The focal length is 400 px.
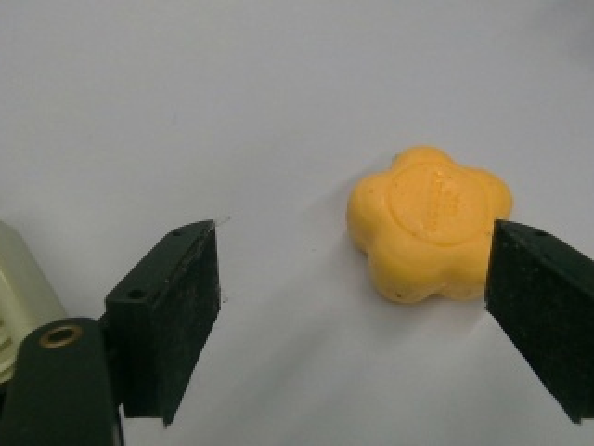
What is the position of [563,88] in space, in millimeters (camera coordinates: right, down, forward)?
(156, -79, 229)

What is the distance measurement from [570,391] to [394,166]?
106 mm

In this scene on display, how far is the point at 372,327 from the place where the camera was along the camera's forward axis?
16.1 cm

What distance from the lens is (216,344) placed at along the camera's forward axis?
0.526 ft

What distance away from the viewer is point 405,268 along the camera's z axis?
141mm

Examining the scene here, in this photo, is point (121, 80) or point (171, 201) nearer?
point (171, 201)

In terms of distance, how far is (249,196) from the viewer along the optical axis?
0.647 feet

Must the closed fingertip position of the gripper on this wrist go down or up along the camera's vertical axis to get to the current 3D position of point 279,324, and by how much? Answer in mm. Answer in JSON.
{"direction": "down", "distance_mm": 33}

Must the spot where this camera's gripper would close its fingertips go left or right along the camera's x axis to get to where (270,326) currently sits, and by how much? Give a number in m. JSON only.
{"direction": "left", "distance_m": 0.024}

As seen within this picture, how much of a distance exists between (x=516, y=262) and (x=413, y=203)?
6.5 cm

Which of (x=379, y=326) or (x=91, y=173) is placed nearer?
(x=379, y=326)

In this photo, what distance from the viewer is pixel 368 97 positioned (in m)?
0.230

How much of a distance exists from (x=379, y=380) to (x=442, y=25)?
9.12 inches

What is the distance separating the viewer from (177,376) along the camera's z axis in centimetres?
7.6

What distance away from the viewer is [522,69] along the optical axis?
0.238m

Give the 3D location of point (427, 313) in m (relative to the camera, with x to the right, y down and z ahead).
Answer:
(0.054, 0.037, 0.163)

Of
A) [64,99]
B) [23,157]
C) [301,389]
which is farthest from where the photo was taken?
[64,99]

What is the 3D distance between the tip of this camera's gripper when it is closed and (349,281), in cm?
6.2

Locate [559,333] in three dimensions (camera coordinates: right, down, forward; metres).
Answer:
(0.050, 0.021, 0.074)

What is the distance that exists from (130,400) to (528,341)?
0.079 meters

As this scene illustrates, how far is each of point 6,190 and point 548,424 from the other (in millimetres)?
260

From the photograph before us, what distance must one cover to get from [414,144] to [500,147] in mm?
44

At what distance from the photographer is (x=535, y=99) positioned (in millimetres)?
225

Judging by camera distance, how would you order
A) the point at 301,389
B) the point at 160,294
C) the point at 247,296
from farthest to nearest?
the point at 247,296
the point at 301,389
the point at 160,294

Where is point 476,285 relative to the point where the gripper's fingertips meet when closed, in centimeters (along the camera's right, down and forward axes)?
(5.2, 1.5, 3.1)

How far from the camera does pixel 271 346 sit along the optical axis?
15.9 centimetres

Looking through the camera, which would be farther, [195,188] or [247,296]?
[195,188]
